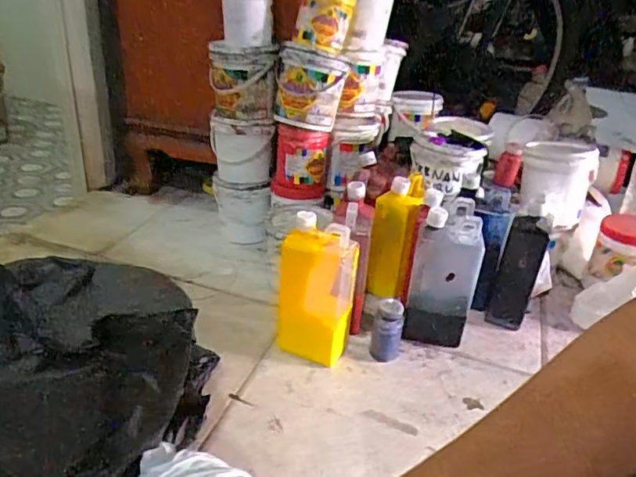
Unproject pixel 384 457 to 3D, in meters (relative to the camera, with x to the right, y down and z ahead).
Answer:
(0.082, 0.271, 0.676)

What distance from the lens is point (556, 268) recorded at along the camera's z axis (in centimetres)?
108.0

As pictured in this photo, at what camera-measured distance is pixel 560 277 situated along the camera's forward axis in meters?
1.09

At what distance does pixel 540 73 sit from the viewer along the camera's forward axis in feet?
5.22

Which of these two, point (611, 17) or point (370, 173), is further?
point (611, 17)

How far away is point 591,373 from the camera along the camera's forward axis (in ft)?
1.10

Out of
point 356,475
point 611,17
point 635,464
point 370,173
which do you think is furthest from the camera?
point 611,17

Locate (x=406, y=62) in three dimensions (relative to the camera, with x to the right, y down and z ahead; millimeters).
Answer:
(210, -420, 1301)

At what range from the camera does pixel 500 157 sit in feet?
3.89

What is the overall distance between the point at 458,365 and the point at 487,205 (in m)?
0.27

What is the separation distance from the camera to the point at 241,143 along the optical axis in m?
1.04

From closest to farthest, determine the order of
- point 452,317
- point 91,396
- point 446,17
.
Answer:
point 91,396
point 452,317
point 446,17

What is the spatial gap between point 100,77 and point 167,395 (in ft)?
2.66

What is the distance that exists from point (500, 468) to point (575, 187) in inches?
29.44

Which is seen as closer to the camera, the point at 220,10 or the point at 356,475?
the point at 356,475

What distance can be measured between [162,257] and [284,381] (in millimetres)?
413

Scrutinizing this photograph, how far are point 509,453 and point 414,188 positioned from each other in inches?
24.81

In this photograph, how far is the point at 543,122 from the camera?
1251 mm

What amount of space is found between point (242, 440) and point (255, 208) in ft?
1.72

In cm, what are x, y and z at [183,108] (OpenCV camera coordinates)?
(-26.7, -25.9, 108.5)

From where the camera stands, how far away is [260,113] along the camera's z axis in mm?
1032

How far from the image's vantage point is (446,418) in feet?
2.43

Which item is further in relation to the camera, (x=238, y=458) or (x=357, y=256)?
(x=357, y=256)
